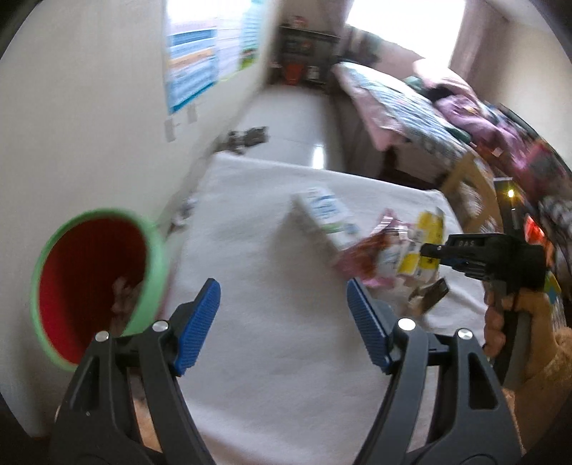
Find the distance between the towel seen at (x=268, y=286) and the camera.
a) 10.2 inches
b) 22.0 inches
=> a
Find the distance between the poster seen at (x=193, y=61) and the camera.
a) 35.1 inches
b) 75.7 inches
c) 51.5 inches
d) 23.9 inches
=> d
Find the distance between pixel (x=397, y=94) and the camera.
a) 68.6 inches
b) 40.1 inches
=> b
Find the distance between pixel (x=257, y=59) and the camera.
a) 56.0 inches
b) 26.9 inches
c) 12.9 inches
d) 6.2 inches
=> a
